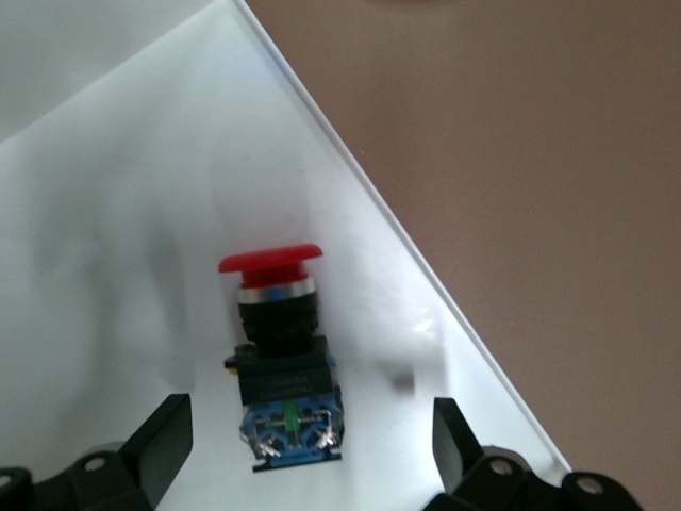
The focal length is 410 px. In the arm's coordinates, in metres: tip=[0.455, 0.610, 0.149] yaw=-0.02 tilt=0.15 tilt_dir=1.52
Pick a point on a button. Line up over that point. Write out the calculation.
Button: pixel (279, 351)
Spot straight below the gripper: (316, 407)
Gap right in the picture: about -0.013 m
Gap up in the picture: about 0.025 m
Picture right, in the arm's axes = (cos(yaw), sin(yaw)) = (cos(-0.02), sin(-0.02)) = (1.000, -0.020)
Picture up, in the arm's axes = (-sin(yaw), cos(yaw)) = (0.020, 1.000)
Move = gap right * picture right + gap up * picture up = -0.013 * (1.000, -0.020) + 0.025 * (0.020, 1.000) = (-0.012, 0.025) m
New position = tip + move = (0.455, 0.610) + (-0.012, 0.025) = (0.443, 0.635) m
Distance to move = sqrt((-0.012)^2 + 0.025^2) = 0.028 m
Lined up before the move (within 0.02 m)? 0.028 >= 0.02, so no
